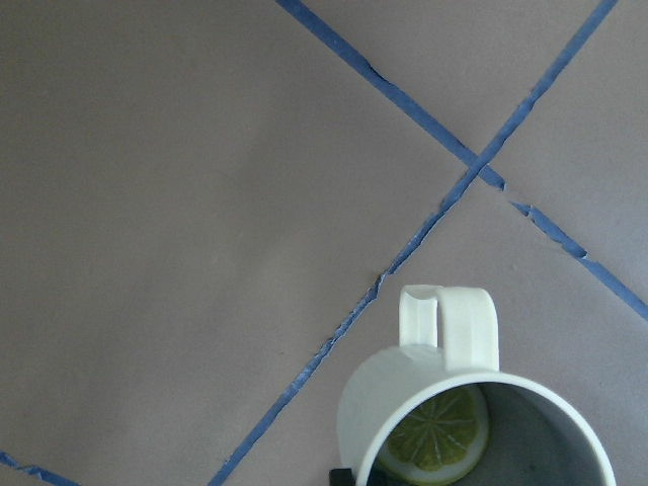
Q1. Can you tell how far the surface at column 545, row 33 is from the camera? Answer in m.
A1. 0.32

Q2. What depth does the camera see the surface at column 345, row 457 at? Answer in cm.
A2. 17

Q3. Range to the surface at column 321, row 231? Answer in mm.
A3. 344

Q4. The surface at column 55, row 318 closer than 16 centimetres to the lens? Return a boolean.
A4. false

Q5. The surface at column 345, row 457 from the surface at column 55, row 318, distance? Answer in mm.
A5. 258

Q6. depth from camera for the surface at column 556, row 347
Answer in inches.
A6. 16

